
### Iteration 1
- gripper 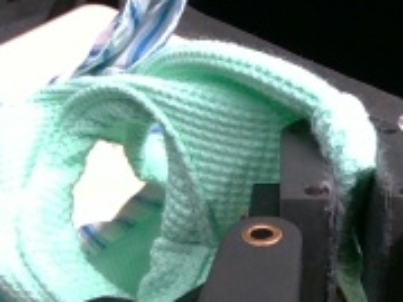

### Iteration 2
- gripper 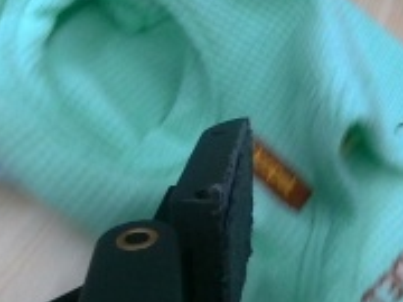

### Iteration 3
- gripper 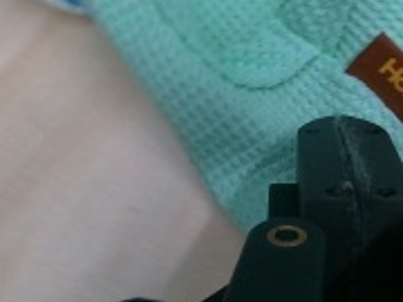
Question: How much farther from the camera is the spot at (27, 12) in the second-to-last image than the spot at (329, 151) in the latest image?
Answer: 8.0 centimetres

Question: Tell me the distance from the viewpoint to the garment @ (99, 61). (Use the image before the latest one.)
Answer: Around 17.3 centimetres


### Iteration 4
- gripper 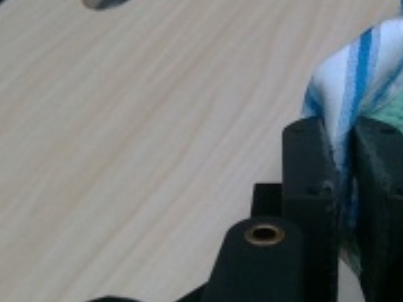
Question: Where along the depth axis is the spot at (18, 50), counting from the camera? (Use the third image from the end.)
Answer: Around 16.1 centimetres


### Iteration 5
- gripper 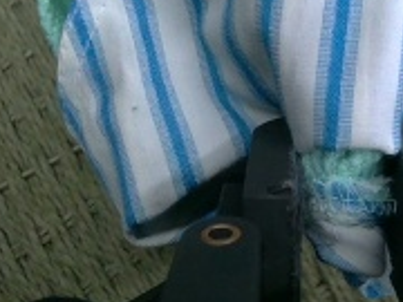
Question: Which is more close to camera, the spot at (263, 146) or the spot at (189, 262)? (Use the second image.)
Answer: The spot at (189, 262)

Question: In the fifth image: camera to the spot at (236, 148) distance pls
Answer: Around 10.0 centimetres

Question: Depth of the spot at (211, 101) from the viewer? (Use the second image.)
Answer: Around 16.2 centimetres

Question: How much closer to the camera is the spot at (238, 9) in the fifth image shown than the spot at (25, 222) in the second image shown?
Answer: 7.3 centimetres

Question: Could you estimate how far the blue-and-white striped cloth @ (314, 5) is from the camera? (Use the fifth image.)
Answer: Around 8.2 centimetres

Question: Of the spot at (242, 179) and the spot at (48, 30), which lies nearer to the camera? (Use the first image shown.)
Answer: The spot at (242, 179)

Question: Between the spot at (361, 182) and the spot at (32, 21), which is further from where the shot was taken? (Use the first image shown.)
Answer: The spot at (32, 21)

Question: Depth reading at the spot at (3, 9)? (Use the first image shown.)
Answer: Around 184.5 centimetres

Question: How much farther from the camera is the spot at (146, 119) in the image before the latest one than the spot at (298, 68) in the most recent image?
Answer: 21.1 centimetres

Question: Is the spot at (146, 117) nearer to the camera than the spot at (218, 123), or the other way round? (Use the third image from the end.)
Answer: The spot at (218, 123)

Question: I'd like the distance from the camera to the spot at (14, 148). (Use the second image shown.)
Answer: Around 14.7 centimetres

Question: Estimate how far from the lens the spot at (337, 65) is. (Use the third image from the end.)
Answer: Around 9.6 centimetres

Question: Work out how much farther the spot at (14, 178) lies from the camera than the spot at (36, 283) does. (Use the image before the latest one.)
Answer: Around 4.5 centimetres

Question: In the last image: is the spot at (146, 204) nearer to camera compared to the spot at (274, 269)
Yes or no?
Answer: No

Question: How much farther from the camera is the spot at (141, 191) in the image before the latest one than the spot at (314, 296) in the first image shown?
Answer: 18.8 centimetres

